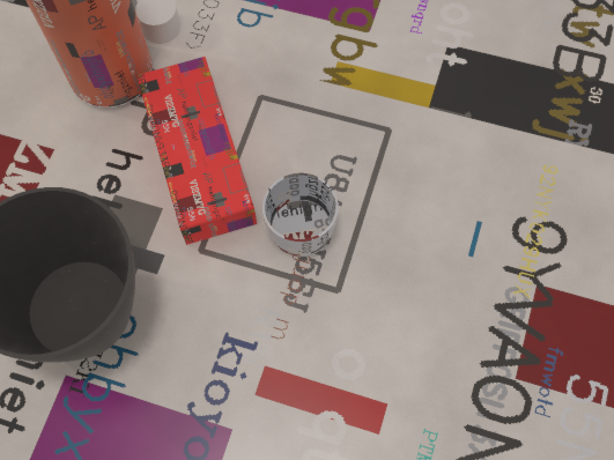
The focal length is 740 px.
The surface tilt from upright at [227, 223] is 0°.
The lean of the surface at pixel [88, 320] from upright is 90°.
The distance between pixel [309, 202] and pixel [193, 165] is 70 mm.
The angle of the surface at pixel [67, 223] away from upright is 14°.
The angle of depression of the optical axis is 66°.
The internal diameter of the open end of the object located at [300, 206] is 38 mm.
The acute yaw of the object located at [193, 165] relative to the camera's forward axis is 17°.
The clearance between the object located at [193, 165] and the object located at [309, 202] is 5 mm.
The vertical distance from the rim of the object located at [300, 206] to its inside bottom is 26 mm.
